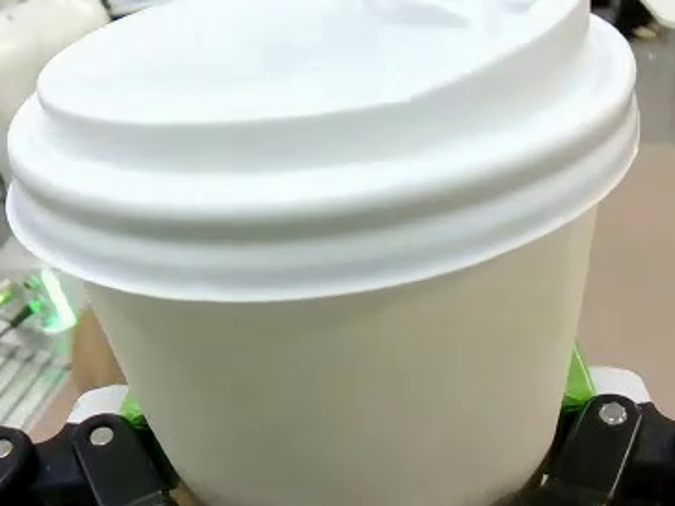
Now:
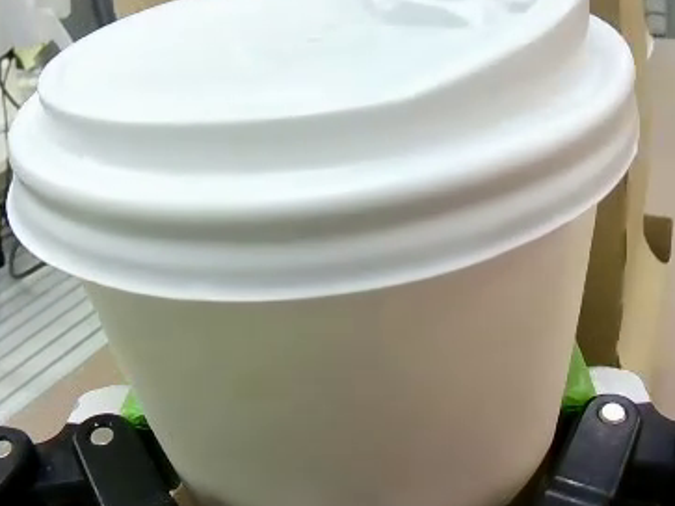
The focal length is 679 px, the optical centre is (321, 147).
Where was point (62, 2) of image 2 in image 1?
out of view
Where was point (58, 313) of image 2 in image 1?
out of view
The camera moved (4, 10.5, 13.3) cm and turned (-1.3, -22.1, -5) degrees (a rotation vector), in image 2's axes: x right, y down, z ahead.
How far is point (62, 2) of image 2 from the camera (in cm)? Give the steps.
Match in image 1: out of view, so can't triangulate
Depth by eye ≈ 114.0 cm
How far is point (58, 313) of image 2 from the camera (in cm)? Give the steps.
Match in image 1: out of view, so can't triangulate
Depth by eye ≈ 66.6 cm
